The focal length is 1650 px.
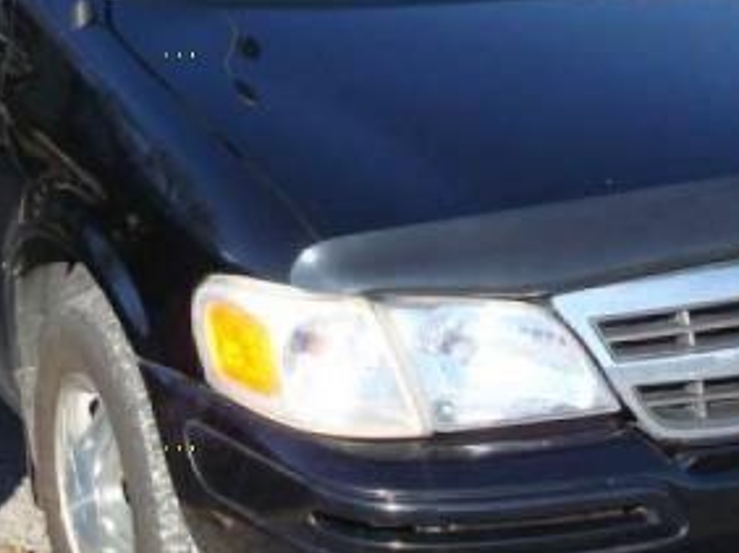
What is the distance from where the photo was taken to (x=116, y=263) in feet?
9.27

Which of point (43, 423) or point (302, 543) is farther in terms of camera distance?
point (43, 423)

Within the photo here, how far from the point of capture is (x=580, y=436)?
2.48 m

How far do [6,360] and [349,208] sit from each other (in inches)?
49.2

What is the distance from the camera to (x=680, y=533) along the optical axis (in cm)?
246

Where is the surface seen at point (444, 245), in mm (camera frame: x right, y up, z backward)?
(111, 47, -2437)

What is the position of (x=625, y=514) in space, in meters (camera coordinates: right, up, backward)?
(0.38, -0.35, -2.45)

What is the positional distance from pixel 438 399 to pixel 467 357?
75 mm

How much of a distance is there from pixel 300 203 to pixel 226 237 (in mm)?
127

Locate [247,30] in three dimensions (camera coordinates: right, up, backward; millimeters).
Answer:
(-227, 459, -3065)

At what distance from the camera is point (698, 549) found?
248 cm

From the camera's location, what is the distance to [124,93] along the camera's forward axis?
2.91m

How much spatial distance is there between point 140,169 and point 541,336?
77cm

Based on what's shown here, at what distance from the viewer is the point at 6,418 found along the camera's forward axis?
4544 mm

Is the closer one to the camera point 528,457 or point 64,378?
point 528,457

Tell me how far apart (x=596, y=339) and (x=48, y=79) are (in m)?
1.25

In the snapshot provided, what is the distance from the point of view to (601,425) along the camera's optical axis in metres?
2.49

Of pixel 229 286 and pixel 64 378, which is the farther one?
pixel 64 378

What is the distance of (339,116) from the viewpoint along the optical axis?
2.76 meters

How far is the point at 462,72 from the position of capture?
2.90 meters

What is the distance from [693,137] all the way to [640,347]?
423 mm
